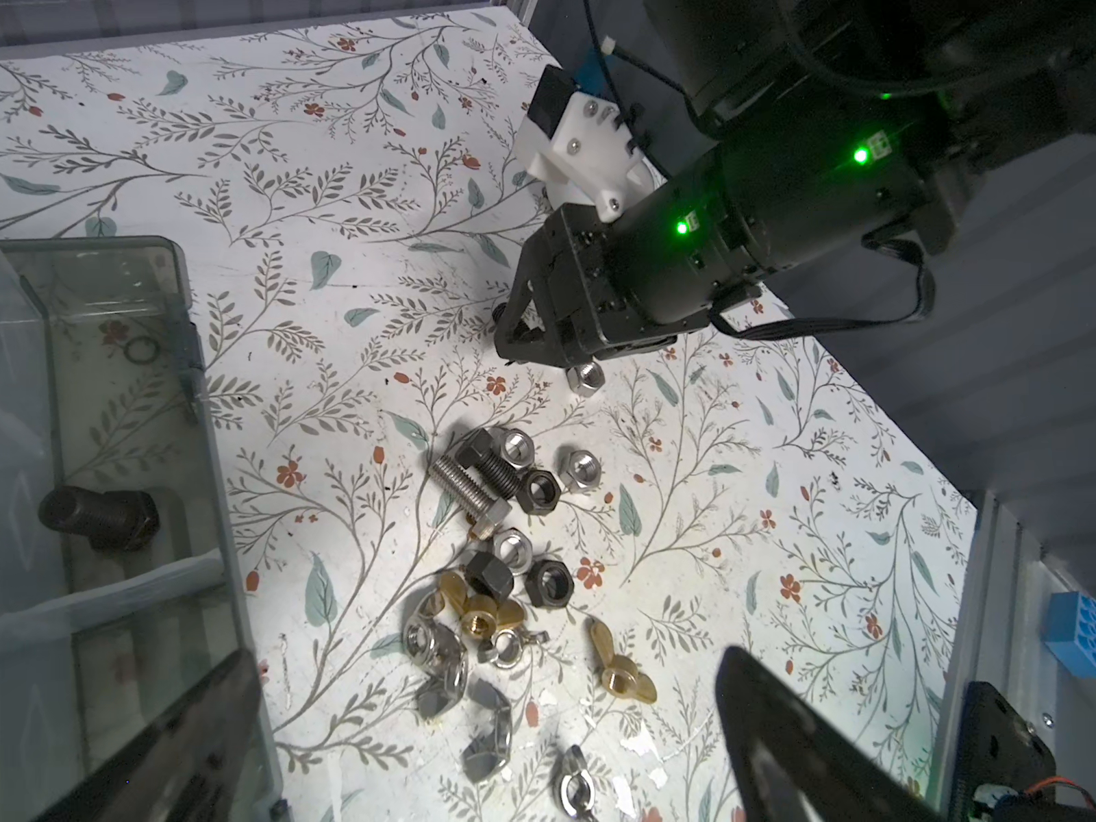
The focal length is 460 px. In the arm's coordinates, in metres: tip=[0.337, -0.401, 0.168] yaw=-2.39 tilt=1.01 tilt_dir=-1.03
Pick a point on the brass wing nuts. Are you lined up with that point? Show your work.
Brass wing nuts: at (622, 665)
Going straight down, the gripper lands at: (378, 686)
Error right in the picture ≈ 0.126 m
Error up in the picture ≈ 0.008 m
Picture right, in the arm's axes = (cos(yaw), sin(yaw)) = (cos(-2.39), sin(-2.39)) = (-0.731, -0.683)
Picture up, in the arm's axes = (-sin(yaw), cos(yaw)) = (0.683, -0.731)
Move = error right × picture right + error up × picture up = 0.126 × (-0.731, -0.683) + 0.008 × (0.683, -0.731) = (-0.087, -0.092) m
Goal = tip + move = (0.337, -0.401) + (-0.087, -0.092) = (0.250, -0.493) m
Distance to move = √((-0.087)² + (-0.092)²) = 0.127 m
Lined up (within 0.02 m)? 0.127 ≥ 0.02, so no
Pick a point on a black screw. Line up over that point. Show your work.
Black screw: at (100, 518)
Going straight down, the gripper lands at: (378, 686)
Error right in the picture ≈ -0.119 m
Error up in the picture ≈ 0.053 m
Picture right, in the arm's axes = (cos(yaw), sin(yaw)) = (cos(-2.39), sin(-2.39)) = (-0.731, -0.683)
Picture up, in the arm's axes = (-sin(yaw), cos(yaw)) = (0.683, -0.731)
Move = error right × picture right + error up × picture up = -0.119 × (-0.731, -0.683) + 0.053 × (0.683, -0.731) = (0.123, 0.043) m
Goal = tip + move = (0.337, -0.401) + (0.123, 0.043) = (0.460, -0.358) m
Distance to move = √(0.123² + 0.043²) = 0.130 m
Lined up before the move (within 0.02 m)? 0.130 ≥ 0.02, so no
